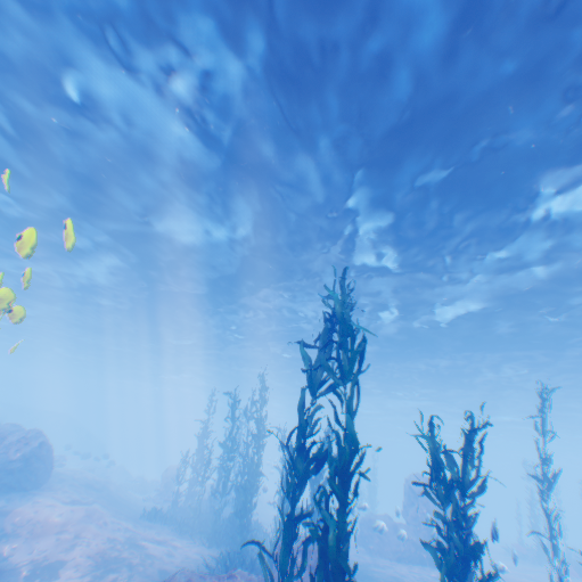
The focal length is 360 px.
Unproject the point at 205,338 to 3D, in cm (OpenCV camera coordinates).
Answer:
(-738, 415, 3123)

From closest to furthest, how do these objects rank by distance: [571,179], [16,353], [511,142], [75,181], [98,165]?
[511,142] < [571,179] < [98,165] < [75,181] < [16,353]

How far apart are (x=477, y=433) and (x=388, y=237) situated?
52.2m

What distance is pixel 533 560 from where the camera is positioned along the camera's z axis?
27.3m

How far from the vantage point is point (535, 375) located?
2777 centimetres

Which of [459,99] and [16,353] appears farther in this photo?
[16,353]

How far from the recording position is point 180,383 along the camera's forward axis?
5226cm

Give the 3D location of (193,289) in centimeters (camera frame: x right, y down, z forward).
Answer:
(-607, -5, 2249)

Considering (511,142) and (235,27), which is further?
(511,142)

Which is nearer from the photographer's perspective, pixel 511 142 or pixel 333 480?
pixel 333 480

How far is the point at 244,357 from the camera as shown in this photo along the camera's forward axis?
34743mm

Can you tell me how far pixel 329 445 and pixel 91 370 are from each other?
56.2 metres

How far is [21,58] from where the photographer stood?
10215 mm

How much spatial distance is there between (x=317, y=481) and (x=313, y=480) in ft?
0.55

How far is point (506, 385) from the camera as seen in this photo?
3117cm

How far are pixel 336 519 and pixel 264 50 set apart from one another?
1041cm

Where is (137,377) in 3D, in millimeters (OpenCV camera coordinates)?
(-22652, 12784, 53071)

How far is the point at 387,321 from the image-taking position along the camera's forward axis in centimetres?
2272

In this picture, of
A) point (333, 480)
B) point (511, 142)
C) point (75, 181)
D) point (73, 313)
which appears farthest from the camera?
point (73, 313)

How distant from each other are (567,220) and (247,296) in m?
15.7

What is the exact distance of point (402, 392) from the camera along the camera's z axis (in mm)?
38480

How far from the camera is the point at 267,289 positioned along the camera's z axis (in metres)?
21.1

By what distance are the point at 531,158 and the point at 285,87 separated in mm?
7441
